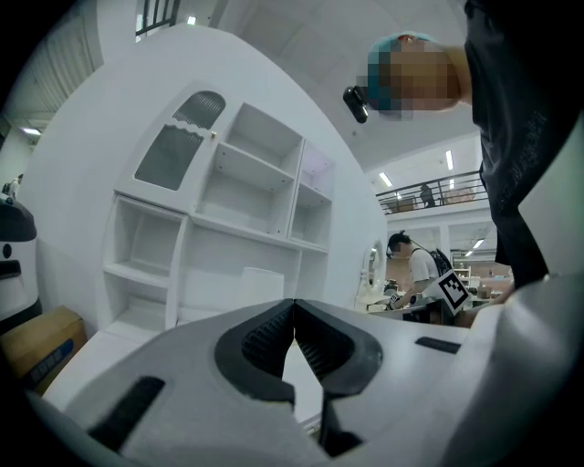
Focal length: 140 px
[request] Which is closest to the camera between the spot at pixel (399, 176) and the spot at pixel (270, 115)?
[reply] spot at pixel (270, 115)
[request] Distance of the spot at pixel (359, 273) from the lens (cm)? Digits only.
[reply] 140
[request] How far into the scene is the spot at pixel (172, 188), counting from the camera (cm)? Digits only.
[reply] 36
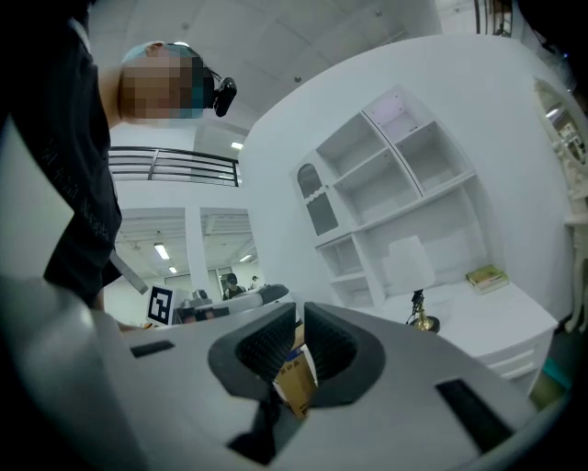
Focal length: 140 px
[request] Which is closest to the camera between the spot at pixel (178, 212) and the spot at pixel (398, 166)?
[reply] spot at pixel (398, 166)
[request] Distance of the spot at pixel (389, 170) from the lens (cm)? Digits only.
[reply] 77
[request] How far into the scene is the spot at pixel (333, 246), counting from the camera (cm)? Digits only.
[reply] 106
